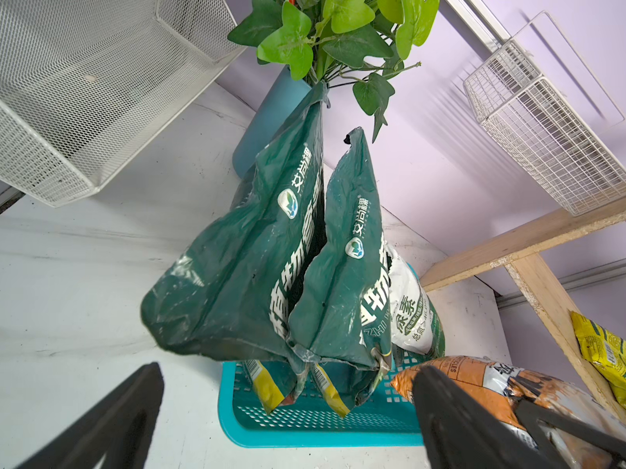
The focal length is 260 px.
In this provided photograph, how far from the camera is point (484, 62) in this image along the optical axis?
47.2 cm

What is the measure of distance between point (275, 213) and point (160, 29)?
494 mm

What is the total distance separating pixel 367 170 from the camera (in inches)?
10.79

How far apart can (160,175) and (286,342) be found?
1.185 feet

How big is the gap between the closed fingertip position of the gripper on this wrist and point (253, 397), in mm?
235

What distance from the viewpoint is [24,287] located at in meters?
0.259

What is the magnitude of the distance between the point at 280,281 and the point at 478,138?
0.600 meters

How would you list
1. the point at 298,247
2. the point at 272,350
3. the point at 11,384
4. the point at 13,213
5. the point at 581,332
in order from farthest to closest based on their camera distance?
the point at 581,332 → the point at 13,213 → the point at 11,384 → the point at 298,247 → the point at 272,350

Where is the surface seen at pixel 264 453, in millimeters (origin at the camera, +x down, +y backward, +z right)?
(259, -331, -63)

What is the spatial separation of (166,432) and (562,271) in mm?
1059

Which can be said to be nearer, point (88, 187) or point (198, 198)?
point (88, 187)

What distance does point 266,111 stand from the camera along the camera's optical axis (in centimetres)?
40.8

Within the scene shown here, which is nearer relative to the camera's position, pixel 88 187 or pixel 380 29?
pixel 88 187

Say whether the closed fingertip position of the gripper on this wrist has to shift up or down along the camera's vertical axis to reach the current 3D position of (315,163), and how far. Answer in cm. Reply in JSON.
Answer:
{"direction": "up", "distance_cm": 10.4}

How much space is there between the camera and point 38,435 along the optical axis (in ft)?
0.736

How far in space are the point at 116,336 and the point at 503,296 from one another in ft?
3.633

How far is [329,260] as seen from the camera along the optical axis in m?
0.220

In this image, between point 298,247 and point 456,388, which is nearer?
point 456,388

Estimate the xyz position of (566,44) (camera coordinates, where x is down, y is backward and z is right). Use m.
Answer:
(-0.294, -0.463, 0.416)

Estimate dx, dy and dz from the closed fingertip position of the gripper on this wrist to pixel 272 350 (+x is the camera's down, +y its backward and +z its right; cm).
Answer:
(1.6, -6.2, -1.8)

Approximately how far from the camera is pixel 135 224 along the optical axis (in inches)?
13.90

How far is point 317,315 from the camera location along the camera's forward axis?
19.9 cm

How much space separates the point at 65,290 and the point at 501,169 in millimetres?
815

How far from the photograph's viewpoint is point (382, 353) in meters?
0.266

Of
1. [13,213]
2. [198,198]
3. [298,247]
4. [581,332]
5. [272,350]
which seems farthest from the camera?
[581,332]

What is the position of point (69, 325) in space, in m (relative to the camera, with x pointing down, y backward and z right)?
(0.094, -0.268, -0.267)

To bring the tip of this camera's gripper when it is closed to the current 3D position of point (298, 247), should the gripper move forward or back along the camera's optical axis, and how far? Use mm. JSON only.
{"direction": "forward", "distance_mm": 100}
